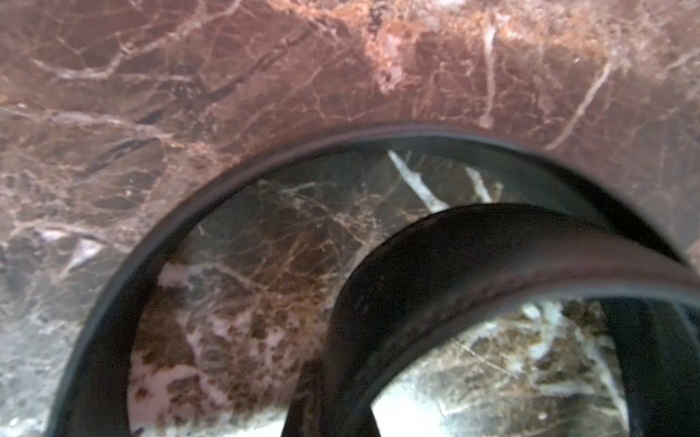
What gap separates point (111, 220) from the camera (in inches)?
3.27

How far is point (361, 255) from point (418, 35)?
0.193ft

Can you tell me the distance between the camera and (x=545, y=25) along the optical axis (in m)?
0.096

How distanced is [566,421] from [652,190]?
0.070m

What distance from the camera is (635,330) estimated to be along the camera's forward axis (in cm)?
10.2

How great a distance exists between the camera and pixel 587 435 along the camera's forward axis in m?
0.113

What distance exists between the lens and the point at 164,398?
0.296ft

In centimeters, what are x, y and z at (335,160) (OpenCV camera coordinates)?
(-0.4, -1.5, 9.1)

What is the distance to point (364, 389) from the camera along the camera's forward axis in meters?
0.067

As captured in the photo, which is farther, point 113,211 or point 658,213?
point 658,213

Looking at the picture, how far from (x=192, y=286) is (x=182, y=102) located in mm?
45

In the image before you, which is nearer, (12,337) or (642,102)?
(12,337)

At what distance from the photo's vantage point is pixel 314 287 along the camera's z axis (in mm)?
94

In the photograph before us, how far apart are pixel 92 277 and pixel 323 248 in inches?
2.36

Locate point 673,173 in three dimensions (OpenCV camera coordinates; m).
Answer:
(0.097, -0.013, 0.107)

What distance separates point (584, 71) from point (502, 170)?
1.46 inches

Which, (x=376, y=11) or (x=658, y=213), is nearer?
(x=376, y=11)

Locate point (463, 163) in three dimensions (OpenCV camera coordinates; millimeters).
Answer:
(32, -15, 97)

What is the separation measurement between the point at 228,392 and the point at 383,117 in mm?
81

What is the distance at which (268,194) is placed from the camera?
8.9 cm

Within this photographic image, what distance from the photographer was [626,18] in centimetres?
9.9
